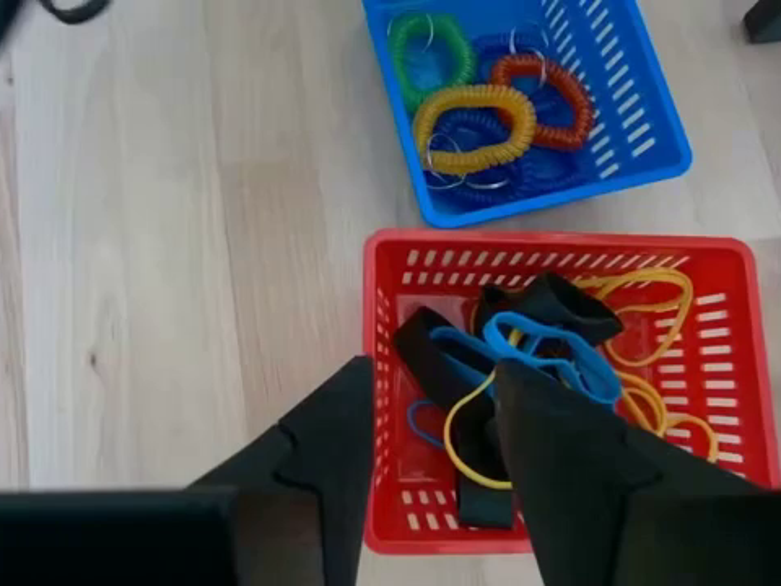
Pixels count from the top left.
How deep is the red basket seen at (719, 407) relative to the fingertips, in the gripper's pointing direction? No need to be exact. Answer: approximately 88mm
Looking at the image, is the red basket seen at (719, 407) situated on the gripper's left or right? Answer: right
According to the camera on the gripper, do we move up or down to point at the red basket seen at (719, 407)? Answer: down
